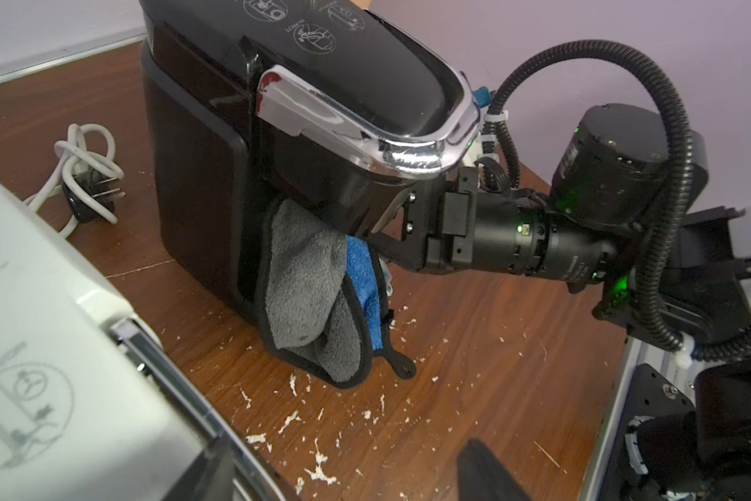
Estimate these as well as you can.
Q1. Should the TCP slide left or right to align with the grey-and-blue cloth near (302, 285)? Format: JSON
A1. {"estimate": "left"}

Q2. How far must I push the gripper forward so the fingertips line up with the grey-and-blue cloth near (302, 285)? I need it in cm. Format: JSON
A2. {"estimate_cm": 14.1}

